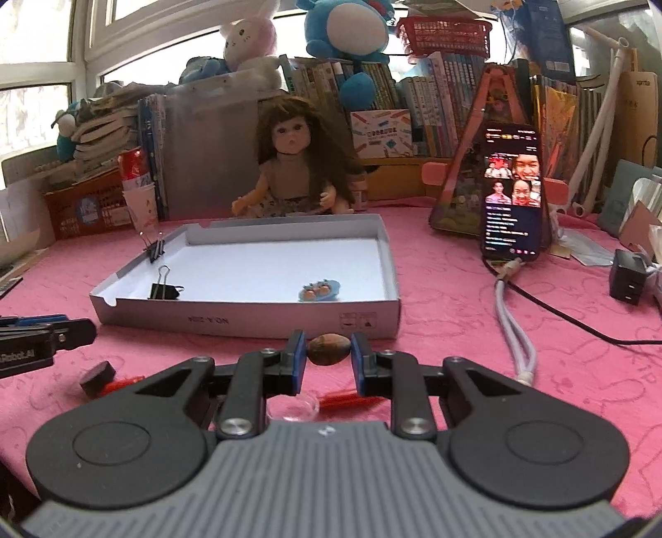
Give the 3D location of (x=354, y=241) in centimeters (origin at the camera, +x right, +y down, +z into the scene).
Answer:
(3.6, -3.1, 41.6)

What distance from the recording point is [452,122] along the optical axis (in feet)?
1.794

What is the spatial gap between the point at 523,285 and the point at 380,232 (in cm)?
18.6

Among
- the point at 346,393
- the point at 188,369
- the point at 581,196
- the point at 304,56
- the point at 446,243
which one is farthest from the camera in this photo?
the point at 304,56

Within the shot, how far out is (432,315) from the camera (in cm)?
25.3

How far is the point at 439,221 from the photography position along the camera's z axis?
1.382ft

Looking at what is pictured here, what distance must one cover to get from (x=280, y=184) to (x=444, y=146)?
337 mm

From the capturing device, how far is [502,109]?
1.032 feet

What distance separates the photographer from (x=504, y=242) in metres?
0.328

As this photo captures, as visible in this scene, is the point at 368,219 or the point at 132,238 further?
the point at 132,238

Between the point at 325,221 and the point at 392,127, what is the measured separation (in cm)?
27.1

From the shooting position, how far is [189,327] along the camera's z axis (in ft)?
0.795

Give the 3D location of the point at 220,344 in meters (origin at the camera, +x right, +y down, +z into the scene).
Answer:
(-0.088, 0.066, 0.235)

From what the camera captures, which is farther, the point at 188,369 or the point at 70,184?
the point at 70,184

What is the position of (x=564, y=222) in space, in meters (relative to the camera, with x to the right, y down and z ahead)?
(0.425, -0.074, 0.431)

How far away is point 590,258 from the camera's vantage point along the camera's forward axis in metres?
0.313

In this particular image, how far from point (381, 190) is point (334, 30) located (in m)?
0.362

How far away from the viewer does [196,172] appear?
0.604 m

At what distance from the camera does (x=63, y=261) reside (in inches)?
18.17

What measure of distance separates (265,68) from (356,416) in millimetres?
671

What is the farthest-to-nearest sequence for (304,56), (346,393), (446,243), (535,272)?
1. (304,56)
2. (446,243)
3. (535,272)
4. (346,393)

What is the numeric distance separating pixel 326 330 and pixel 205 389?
157mm

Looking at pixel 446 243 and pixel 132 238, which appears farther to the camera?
pixel 132 238
